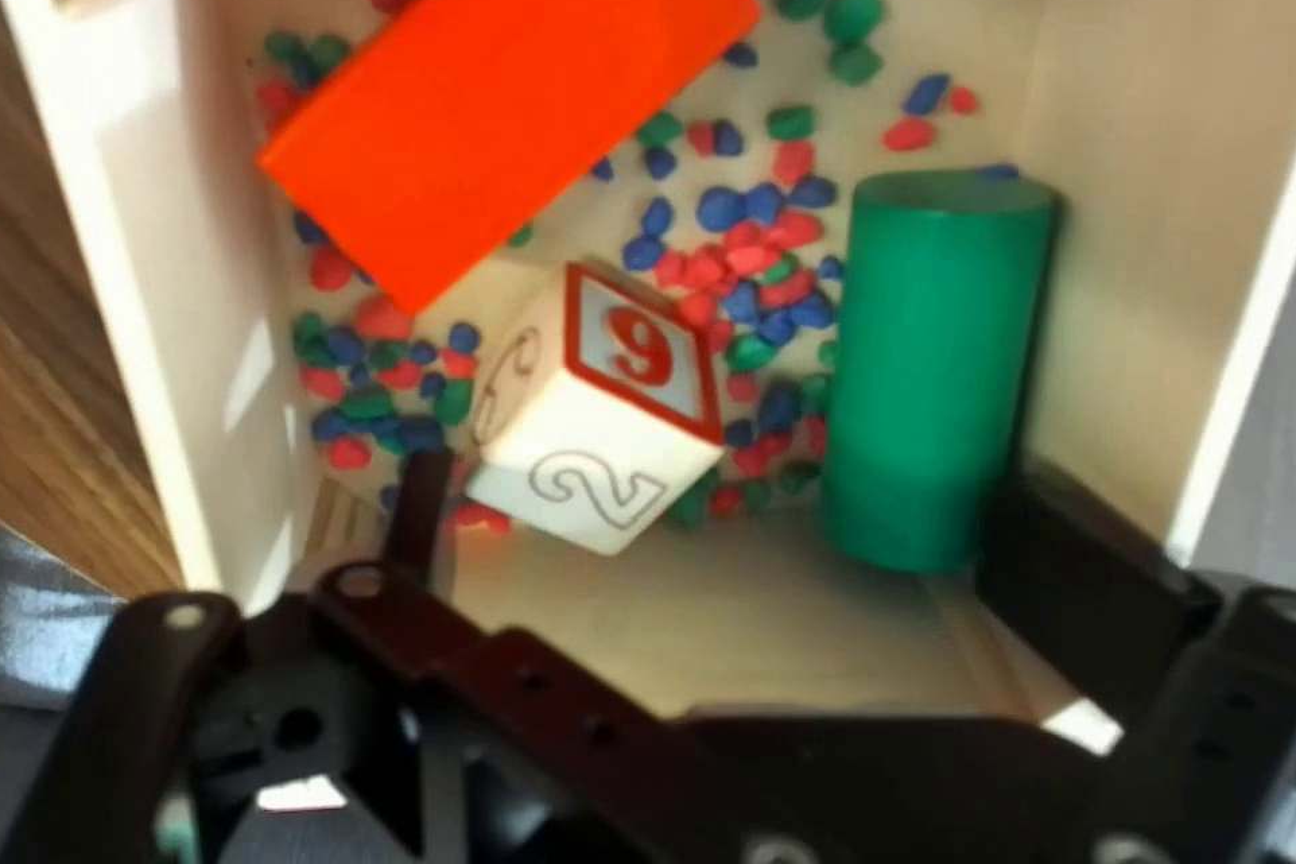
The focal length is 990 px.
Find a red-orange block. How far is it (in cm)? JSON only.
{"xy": [509, 96], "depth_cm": 13.7}
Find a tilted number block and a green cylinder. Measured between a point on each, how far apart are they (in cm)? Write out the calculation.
Tilted number block: at (604, 419), depth: about 15.0 cm
Green cylinder: at (934, 367), depth: about 15.3 cm
Offset across the image: about 5.2 cm
Depth offset = 15.3 - 15.0 = 0.3 cm
Straight-line distance = sqrt(offset across the image^2 + depth offset^2) = sqrt(5.2^2 + 0.3^2) = 5.2 cm
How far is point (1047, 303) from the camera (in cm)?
15.3
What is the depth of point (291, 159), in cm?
13.6
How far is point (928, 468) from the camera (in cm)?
15.9
